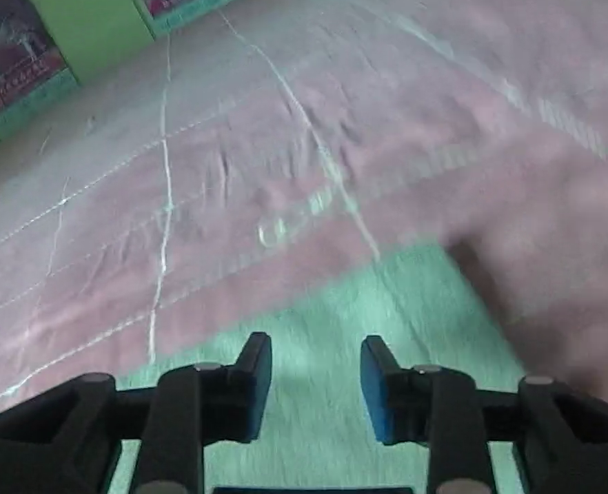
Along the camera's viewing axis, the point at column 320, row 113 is 451 mm out.
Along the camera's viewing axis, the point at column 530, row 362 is 190 mm out.
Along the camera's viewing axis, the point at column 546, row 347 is 191 mm out.
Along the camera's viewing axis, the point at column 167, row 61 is 944 mm out.
